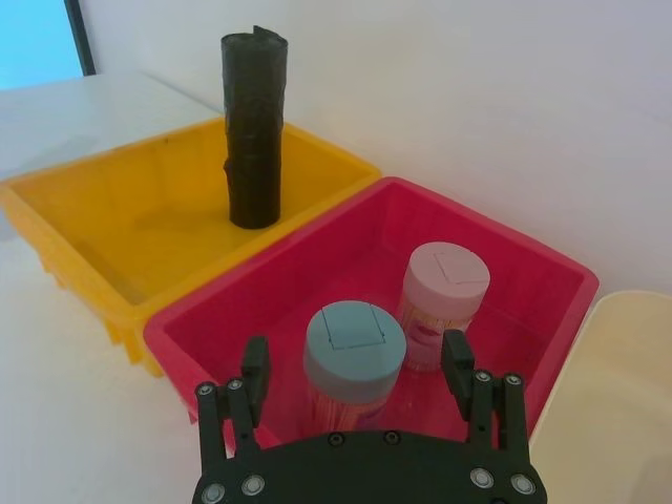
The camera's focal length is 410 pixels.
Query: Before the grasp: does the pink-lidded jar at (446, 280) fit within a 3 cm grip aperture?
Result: no
